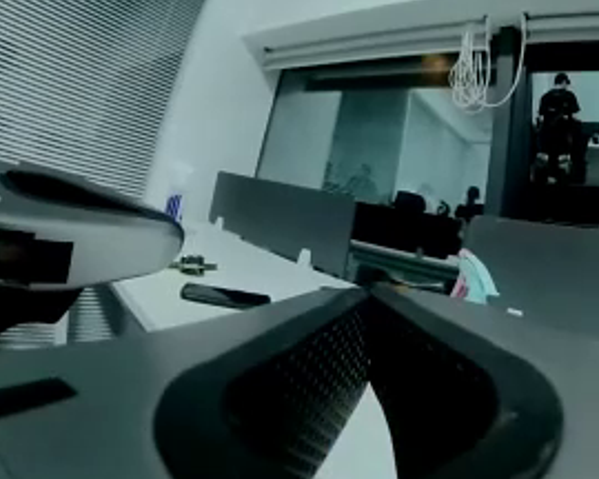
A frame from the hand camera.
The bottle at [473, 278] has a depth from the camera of 37.1 cm.
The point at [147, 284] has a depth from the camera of 66.9 cm.
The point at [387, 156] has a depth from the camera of 172.2 cm.
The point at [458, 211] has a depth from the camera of 146.9 cm.
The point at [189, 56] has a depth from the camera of 152.9 cm.
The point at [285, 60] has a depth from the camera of 165.3 cm.
